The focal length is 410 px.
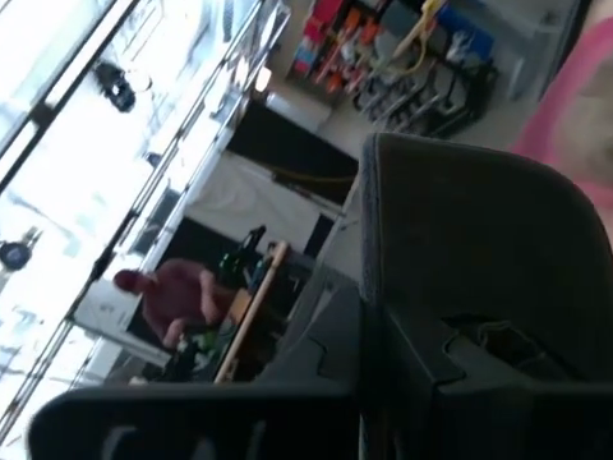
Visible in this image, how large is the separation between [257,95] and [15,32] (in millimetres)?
2188

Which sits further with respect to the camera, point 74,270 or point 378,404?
point 74,270

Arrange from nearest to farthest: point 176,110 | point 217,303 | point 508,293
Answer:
point 508,293 → point 217,303 → point 176,110

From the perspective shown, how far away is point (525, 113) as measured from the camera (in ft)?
7.686

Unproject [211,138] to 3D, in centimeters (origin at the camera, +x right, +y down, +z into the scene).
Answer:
(-97.9, -94.7, 437.1)

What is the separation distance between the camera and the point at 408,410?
7.2cm

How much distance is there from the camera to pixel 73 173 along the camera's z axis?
351.6cm

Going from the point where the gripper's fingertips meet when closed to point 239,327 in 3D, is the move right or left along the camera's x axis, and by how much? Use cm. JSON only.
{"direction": "left", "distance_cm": 46.4}

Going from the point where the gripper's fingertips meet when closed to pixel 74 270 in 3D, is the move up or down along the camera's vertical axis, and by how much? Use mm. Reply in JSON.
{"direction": "down", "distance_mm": 331}

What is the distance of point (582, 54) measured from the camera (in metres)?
0.445

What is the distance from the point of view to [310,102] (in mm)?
4455

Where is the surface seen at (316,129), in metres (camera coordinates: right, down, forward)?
(0.114, -1.100, 4.563)

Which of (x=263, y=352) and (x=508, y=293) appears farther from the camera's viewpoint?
(x=263, y=352)

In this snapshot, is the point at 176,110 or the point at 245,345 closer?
the point at 245,345

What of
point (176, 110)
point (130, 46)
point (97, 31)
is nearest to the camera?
point (97, 31)

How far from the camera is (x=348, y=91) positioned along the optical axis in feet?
11.201

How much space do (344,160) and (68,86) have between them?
9.903 ft

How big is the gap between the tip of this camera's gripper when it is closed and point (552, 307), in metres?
0.057

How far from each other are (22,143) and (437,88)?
2561 millimetres

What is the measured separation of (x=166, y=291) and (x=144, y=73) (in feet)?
6.622

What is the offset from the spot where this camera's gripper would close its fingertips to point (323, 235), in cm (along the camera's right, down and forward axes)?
(17.8, 4.4, 437.6)

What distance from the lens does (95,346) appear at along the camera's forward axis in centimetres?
368.5

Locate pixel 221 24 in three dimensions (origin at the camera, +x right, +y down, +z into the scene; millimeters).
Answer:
(-862, -2098, 4294)

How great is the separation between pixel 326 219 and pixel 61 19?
2.807m

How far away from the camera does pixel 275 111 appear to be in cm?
455.6

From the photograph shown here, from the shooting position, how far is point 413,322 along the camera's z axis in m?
0.079

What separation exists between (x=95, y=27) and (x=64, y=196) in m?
1.723
